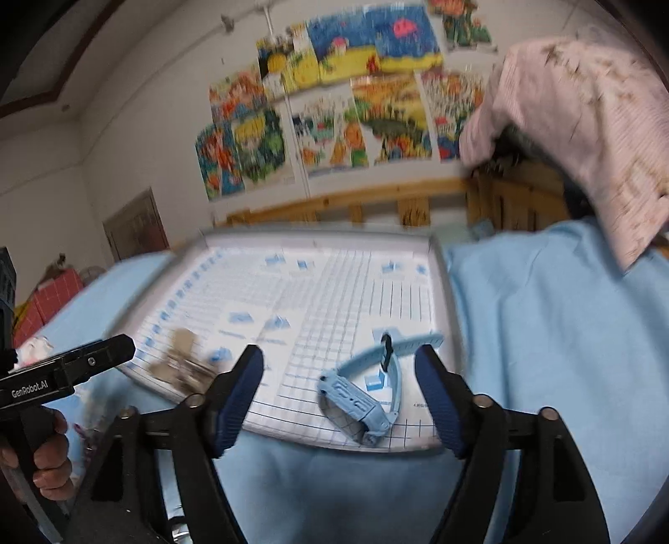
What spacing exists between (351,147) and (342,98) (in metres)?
0.207

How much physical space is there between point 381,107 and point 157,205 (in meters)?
1.342

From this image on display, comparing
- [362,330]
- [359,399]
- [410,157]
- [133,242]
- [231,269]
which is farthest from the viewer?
[133,242]

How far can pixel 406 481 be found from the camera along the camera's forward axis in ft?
0.363

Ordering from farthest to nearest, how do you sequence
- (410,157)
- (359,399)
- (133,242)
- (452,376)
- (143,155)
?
(133,242) > (143,155) > (410,157) > (359,399) > (452,376)

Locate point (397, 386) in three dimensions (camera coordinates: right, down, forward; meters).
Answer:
(0.040, 0.069, 0.158)

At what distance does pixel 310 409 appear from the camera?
164 millimetres

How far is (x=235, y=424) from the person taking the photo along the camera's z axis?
0.075m

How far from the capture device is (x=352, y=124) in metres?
0.849

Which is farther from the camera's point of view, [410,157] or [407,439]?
[410,157]

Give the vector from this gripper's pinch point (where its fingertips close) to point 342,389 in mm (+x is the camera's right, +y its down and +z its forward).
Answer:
(2, 23, 6)

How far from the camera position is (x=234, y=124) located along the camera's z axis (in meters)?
0.929

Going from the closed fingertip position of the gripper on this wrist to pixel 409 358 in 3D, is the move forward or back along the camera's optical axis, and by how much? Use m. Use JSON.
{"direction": "forward", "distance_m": 0.059}

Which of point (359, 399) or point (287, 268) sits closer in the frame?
point (359, 399)

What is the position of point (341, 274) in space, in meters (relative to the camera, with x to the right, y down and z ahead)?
(0.005, -0.009, 0.283)

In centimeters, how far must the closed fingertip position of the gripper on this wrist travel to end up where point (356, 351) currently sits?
7.5

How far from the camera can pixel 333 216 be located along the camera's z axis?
1.003m

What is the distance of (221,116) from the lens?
3.017 feet

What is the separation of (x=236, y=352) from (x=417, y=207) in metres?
0.854

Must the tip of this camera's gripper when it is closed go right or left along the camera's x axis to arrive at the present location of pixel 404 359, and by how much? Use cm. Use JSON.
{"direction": "right", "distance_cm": 5.1}

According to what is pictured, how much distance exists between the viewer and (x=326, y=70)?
0.755 meters

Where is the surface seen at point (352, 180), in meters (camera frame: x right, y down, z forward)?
(0.060, -0.397, 0.955)

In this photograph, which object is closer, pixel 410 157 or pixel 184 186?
pixel 410 157

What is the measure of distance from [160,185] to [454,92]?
60.77 inches

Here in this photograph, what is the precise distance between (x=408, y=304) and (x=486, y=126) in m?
0.574

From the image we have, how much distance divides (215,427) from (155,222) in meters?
1.704

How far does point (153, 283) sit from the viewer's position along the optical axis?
274 millimetres
